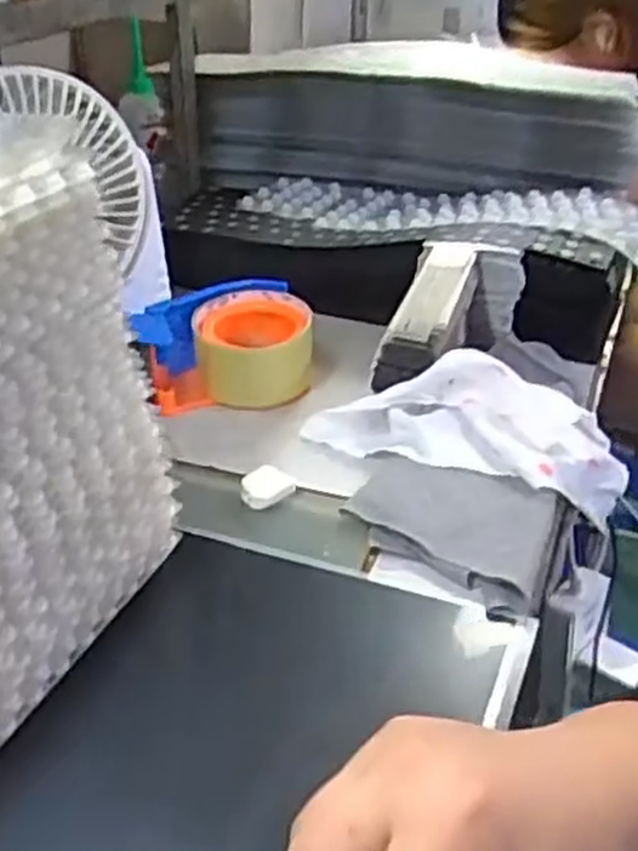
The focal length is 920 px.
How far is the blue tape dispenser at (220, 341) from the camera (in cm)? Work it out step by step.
Edges: (131, 328), (313, 328)
Physical size ≈ 12.7 cm
Size in the image = 313 − 131 = 182 px
Depth = focal length × physical size / size in the image = 920 × 12.7 / 182 = 64.2 cm
